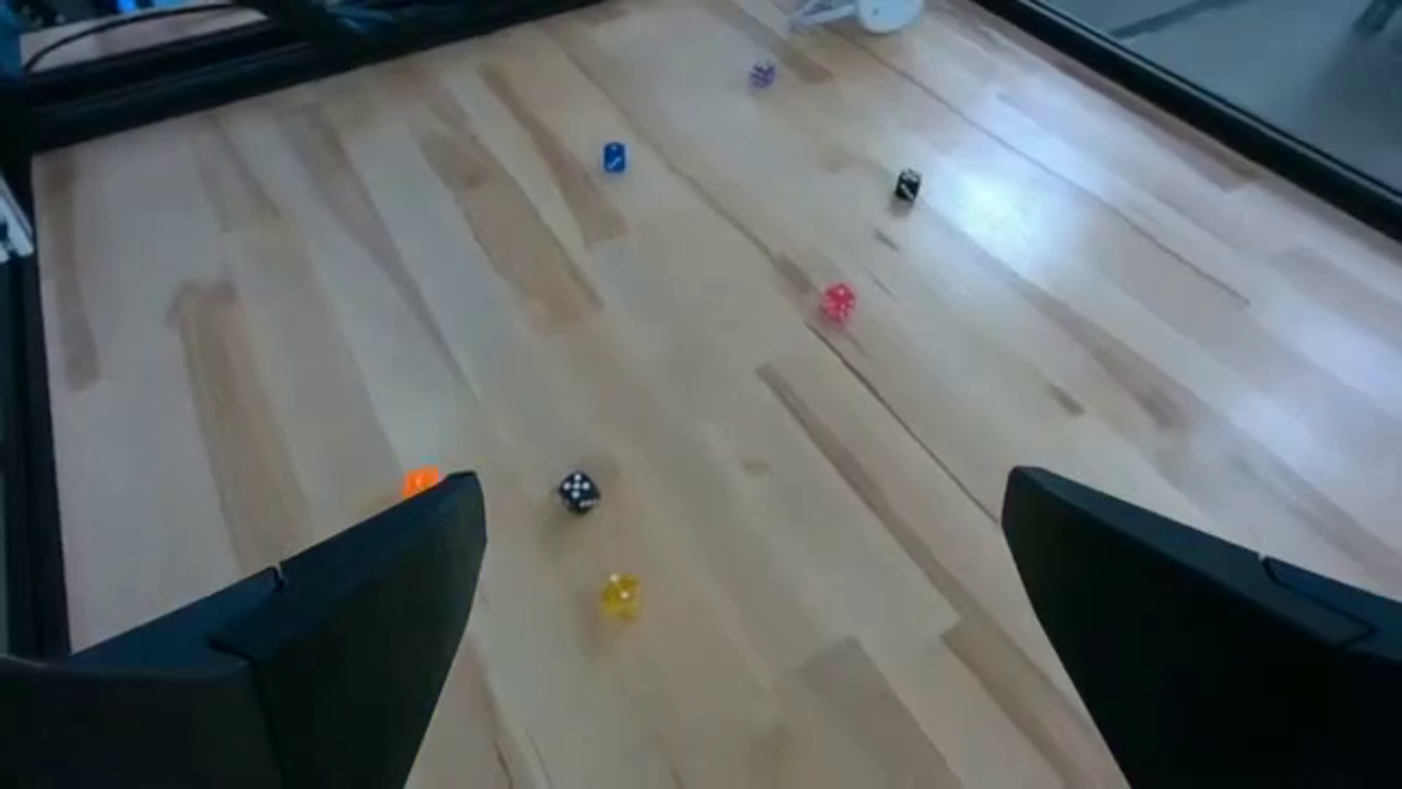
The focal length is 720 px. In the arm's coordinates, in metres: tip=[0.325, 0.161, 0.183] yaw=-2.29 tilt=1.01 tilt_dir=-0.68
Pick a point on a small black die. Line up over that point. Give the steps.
Small black die: at (577, 485)
Spot straight below the gripper: (757, 756)
Gap right in the picture ≈ -0.076 m
Gap up in the picture ≈ 0.108 m
Picture right, in the arm's axes = (cos(yaw), sin(yaw)) = (cos(-2.29), sin(-2.29)) = (-0.659, -0.752)
Picture up, in the arm's axes = (-sin(yaw), cos(yaw)) = (0.752, -0.659)
Move = gap right * picture right + gap up * picture up = -0.076 * (-0.659, -0.752) + 0.108 * (0.752, -0.659) = (0.131, -0.014) m
Goal = tip + move = (0.325, 0.161) + (0.131, -0.014) = (0.456, 0.147) m
Length of the move = sqrt(0.131^2 + (-0.014)^2) = 0.132 m
Lined up before moving (within 0.02 m)? 0.132 >= 0.02, so no
